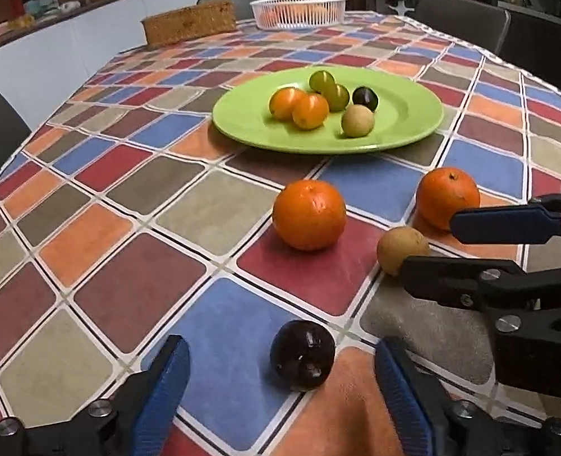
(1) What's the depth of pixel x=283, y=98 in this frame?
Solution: About 293 millimetres
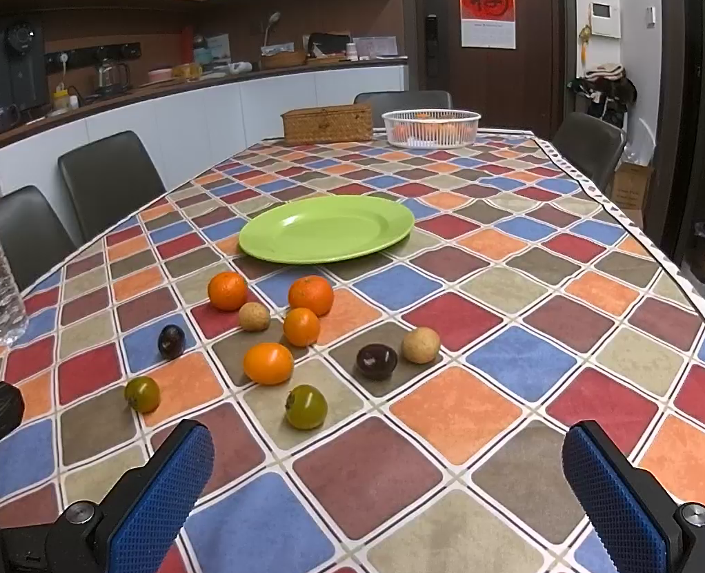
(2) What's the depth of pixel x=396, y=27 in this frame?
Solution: About 2027 millimetres
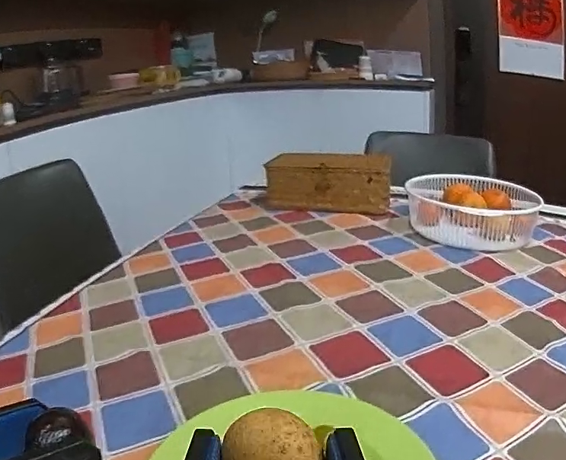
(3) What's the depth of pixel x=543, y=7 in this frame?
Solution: About 1817 millimetres
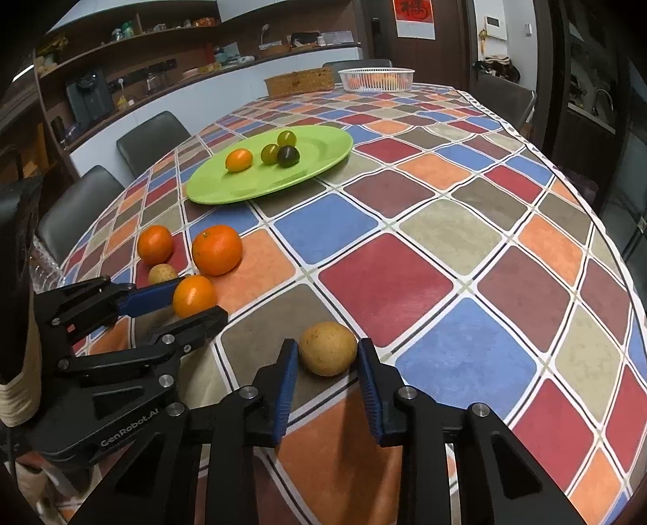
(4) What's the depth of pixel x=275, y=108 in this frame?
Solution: About 612 millimetres
